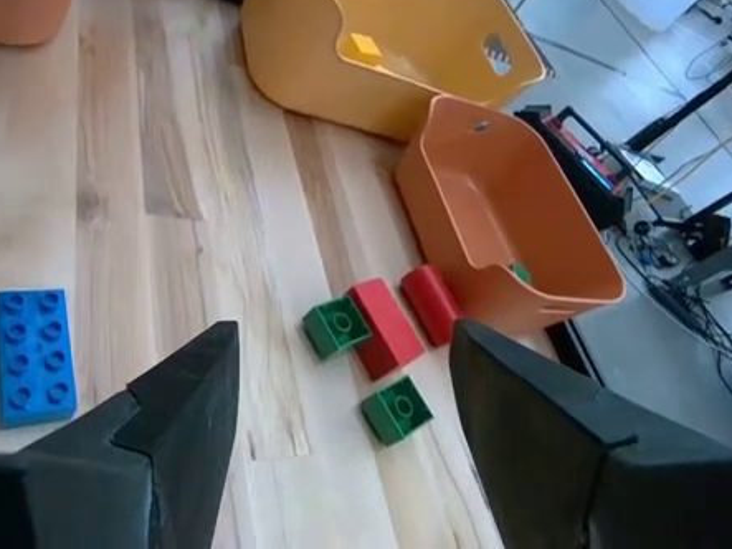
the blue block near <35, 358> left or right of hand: left
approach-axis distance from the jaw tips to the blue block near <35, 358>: 12.4 cm
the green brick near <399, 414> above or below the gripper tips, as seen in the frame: below
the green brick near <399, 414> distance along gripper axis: 18.1 cm
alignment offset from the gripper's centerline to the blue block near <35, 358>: 13.3 cm to the left; 8.0 cm down
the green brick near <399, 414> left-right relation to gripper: right
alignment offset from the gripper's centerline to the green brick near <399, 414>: 5.5 cm to the right; 15.5 cm down
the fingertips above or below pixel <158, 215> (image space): below
